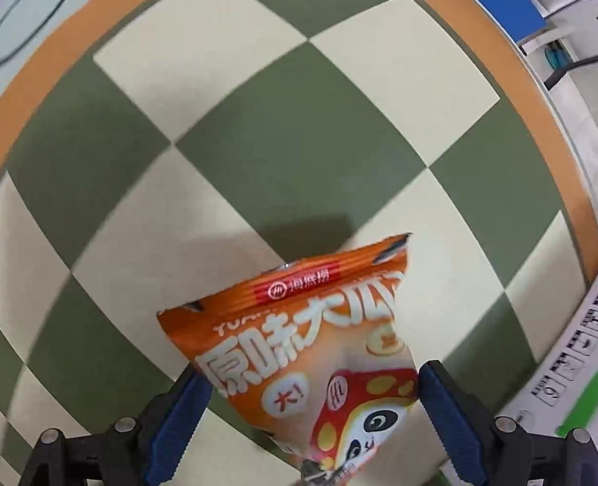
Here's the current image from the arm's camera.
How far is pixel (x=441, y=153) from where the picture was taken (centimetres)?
12.2
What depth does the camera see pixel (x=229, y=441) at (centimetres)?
12.2
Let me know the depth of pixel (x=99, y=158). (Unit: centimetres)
10.8
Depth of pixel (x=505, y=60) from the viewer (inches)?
4.8
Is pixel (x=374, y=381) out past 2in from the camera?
Yep
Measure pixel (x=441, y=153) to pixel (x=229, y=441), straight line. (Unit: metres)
0.174
